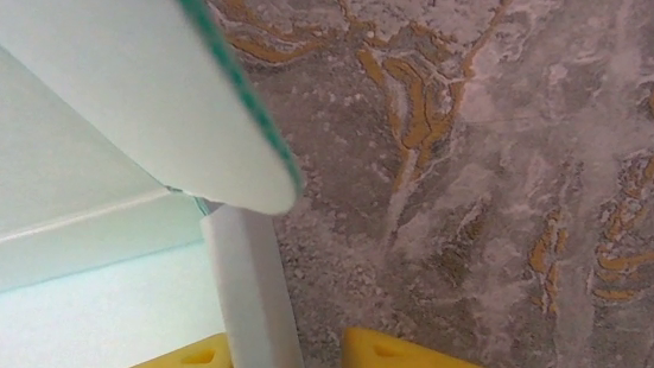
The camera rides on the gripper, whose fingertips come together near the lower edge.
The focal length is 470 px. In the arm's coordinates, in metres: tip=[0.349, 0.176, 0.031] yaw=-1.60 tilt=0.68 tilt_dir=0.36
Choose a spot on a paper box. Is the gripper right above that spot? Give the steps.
Paper box: pixel (52, 131)
Where the gripper would land: (296, 354)
Error right in the image ~ -0.042 m
Error up in the image ~ 0.045 m
Image right, in the arm's axes = (cos(yaw), sin(yaw)) = (cos(-1.60), sin(-1.60)) = (-0.029, -1.000)
Image up, in the arm's axes = (-sin(yaw), cos(yaw)) = (1.000, -0.029)
Move = error right * image right + error up * image up = -0.042 * (-0.029, -1.000) + 0.045 * (1.000, -0.029) = (0.046, 0.041) m
New position = tip + move = (0.349, 0.176) + (0.046, 0.041) = (0.395, 0.217) m
Distance to move = sqrt(0.046**2 + 0.041**2) = 0.062 m
Lined up (within 0.02 m)? 0.062 >= 0.02, so no
